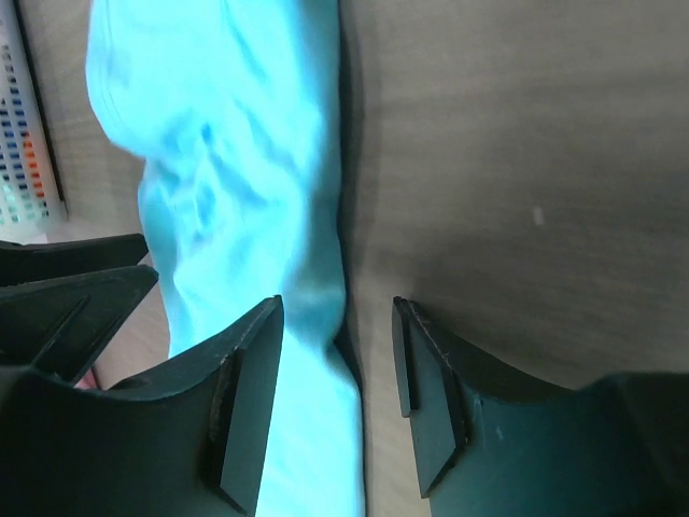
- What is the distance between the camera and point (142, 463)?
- 5.6 cm.
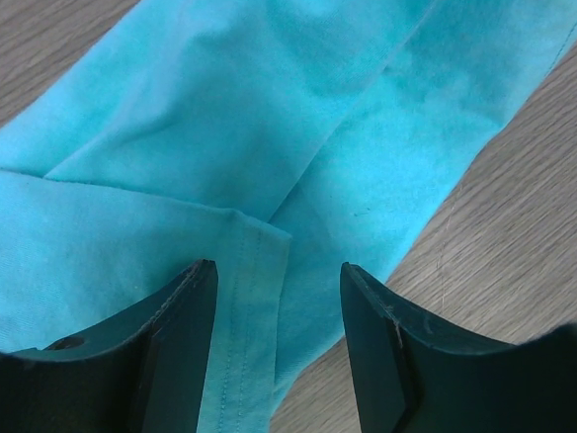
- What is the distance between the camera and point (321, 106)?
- 14.8 cm.
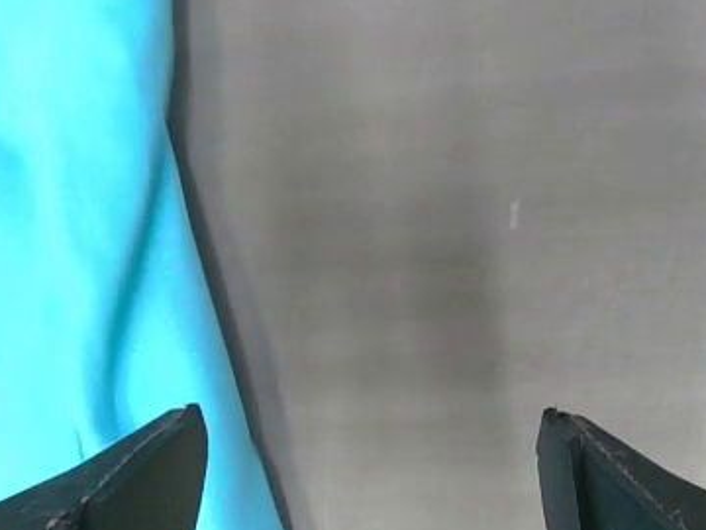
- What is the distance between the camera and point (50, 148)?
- 22.2 cm.
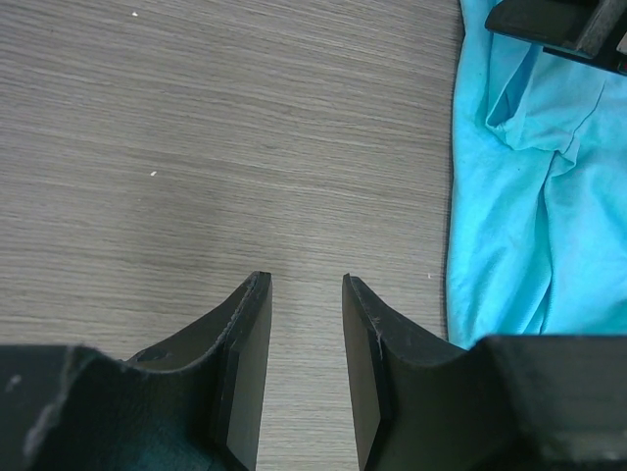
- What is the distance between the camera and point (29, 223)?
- 22.6 cm.
